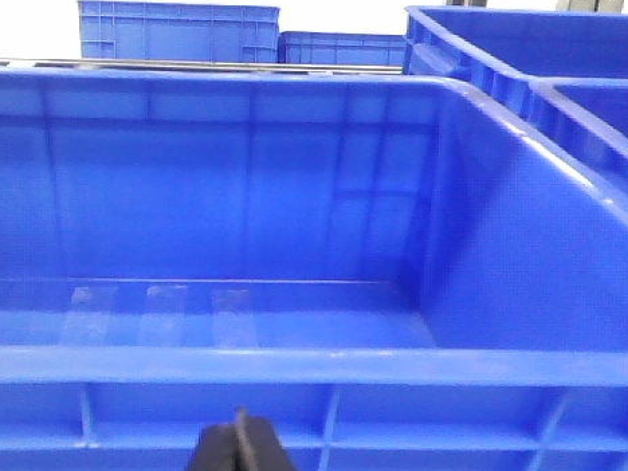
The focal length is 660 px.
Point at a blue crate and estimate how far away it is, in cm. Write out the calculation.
Position in the image: (118, 30)
Endpoints: (81, 29), (277, 35)
Span in pixels = √((277 - 81)² + (35 - 29)²) = 196 px
Real span ≈ 40.7 cm
Depth = focal length × real span / span in pixels = 660 × 40.7 / 196 = 137.1 cm
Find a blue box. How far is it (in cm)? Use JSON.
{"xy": [301, 47], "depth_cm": 163.8}
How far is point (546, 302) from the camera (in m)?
0.319
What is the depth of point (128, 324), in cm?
46.6
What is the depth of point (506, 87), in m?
0.483
